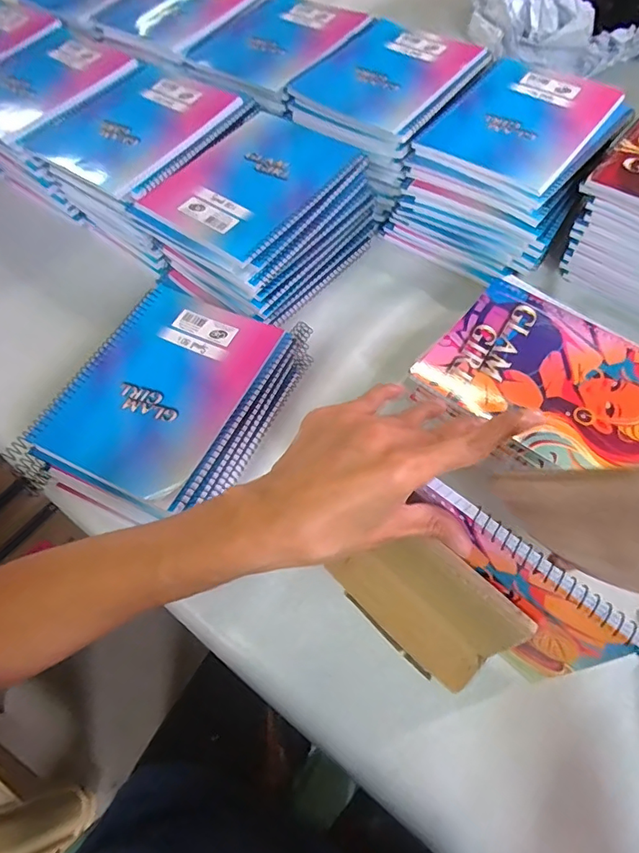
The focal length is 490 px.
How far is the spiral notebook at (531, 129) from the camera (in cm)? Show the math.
Endpoints: (414, 149), (623, 95)
Actual span ~ 23.2 cm
Span in the image = sqrt((623 - 414)**2 + (149 - 95)**2) = 216 px
Distance = focal length * actual span / span in the image = 490 * 23.2 / 216 = 52.6 cm
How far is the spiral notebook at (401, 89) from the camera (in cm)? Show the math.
Endpoints: (293, 118), (488, 54)
Actual span ~ 23.7 cm
Span in the image = sqrt((488 - 293)**2 + (118 - 54)**2) = 205 px
Distance = focal length * actual span / span in the image = 490 * 23.7 / 205 = 56.6 cm
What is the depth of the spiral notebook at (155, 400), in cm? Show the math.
Endpoints: (201, 301), (89, 480)
Actual span ~ 18.9 cm
Span in the image = sqrt((201 - 89)**2 + (480 - 301)**2) = 211 px
Distance = focal length * actual span / span in the image = 490 * 18.9 / 211 = 43.9 cm
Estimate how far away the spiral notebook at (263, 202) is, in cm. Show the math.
Endpoints: (135, 207), (362, 158)
Actual span ~ 24.0 cm
Span in the image = sqrt((362 - 135)**2 + (207 - 158)**2) = 232 px
Distance = focal length * actual span / span in the image = 490 * 24.0 / 232 = 50.7 cm
